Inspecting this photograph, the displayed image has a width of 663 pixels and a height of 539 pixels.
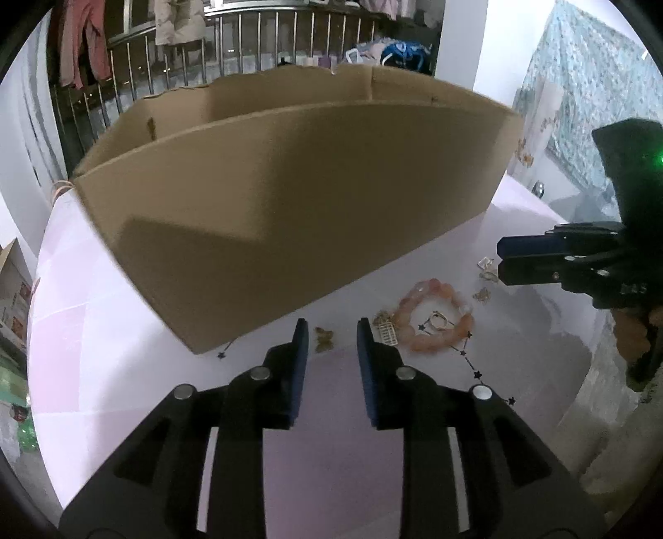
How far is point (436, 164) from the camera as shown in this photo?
12.5 cm

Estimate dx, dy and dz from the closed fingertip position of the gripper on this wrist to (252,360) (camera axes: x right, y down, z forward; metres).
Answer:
(-0.045, 0.018, 0.000)

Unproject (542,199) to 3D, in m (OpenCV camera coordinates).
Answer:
(1.275, -0.410, 1.115)

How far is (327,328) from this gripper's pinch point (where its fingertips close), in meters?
0.017

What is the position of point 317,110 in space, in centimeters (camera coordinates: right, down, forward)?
(-0.5, -4.8, 6.8)

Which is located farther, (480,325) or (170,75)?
(170,75)

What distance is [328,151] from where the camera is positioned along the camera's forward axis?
3.25 inches

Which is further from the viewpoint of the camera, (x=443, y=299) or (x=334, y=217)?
(x=443, y=299)

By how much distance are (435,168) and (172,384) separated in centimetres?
19.7

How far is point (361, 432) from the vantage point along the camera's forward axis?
11.0 centimetres

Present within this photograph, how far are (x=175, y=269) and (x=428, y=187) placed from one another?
0.444 ft

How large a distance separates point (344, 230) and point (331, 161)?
4.2cm

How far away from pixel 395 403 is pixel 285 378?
0.118 feet

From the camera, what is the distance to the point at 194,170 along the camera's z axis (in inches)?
2.44

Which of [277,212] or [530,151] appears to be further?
[530,151]

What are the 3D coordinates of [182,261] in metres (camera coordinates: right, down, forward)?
(-0.054, -0.002, 0.081)

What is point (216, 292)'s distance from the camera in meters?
0.103

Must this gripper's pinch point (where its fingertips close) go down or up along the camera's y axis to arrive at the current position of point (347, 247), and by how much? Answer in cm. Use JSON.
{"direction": "up", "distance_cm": 4.5}

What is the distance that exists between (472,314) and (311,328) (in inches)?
4.32

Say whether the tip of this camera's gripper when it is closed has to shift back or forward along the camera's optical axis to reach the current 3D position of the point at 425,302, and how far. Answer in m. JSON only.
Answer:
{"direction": "forward", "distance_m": 0.030}

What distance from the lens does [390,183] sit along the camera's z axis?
0.115 m

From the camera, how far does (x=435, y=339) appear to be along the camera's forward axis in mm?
143

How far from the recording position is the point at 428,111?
0.300 feet

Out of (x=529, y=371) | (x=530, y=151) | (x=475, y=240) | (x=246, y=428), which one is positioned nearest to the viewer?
(x=246, y=428)

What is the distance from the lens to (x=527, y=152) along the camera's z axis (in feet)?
3.311

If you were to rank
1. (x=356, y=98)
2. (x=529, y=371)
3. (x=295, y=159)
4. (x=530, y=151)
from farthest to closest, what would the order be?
(x=530, y=151)
(x=356, y=98)
(x=529, y=371)
(x=295, y=159)

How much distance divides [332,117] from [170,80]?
7.252ft
